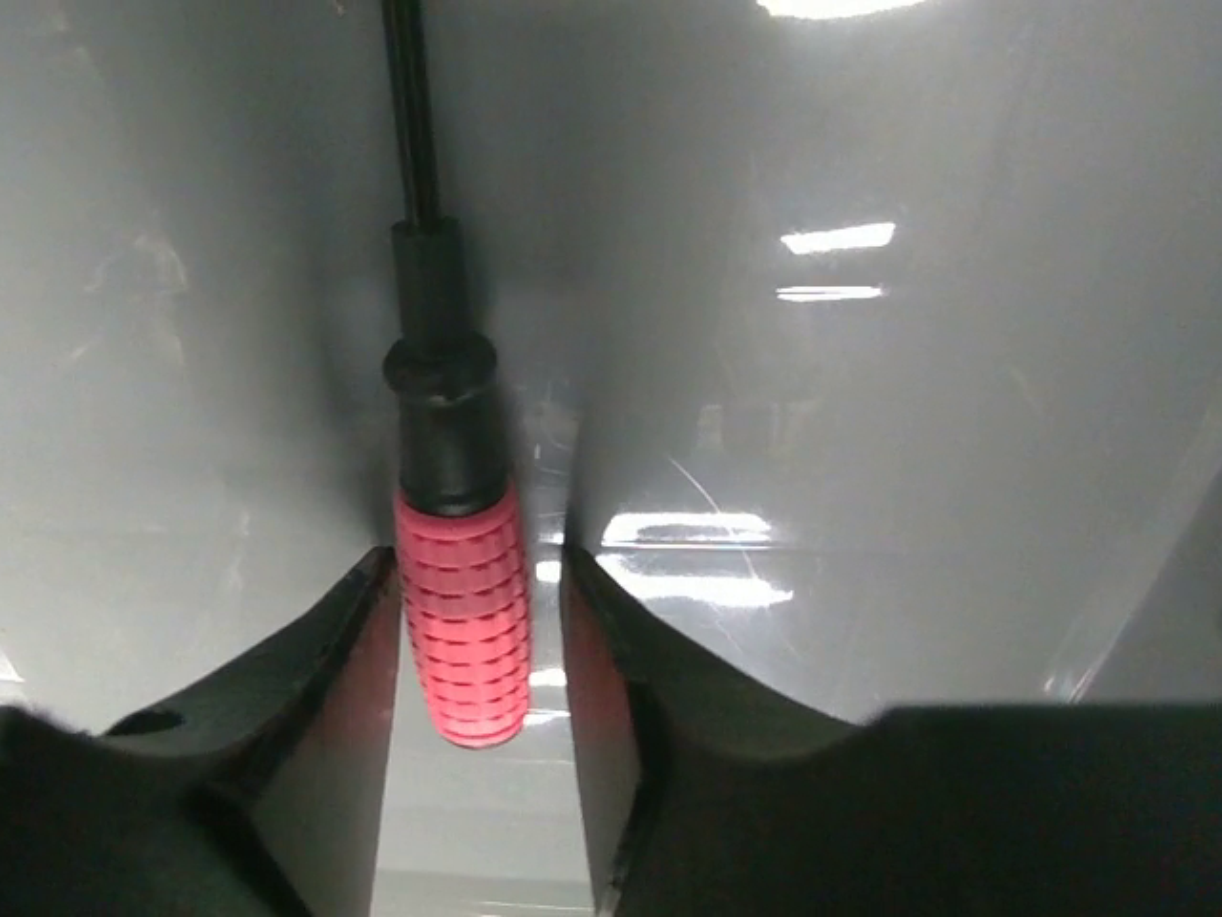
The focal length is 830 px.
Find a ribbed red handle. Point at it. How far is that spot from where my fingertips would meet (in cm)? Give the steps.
Where the fingertips would meet: at (482, 565), depth ≈ 14.9 cm
Ribbed red handle: at (463, 568), depth ≈ 13.1 cm
Forward = object depth - fingertip depth = 13.1 - 14.9 = -1.8 cm
Right of the fingertips ≈ -0.3 cm
Down from the fingertips ≈ -0.2 cm
Total distance = sqrt(forward^2 + right^2 + down^2) = sqrt((-1.8)^2 + (-0.3)^2 + (-0.2)^2) = 1.8 cm
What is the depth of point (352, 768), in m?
0.098
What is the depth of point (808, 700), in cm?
17.3
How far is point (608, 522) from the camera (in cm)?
14.8
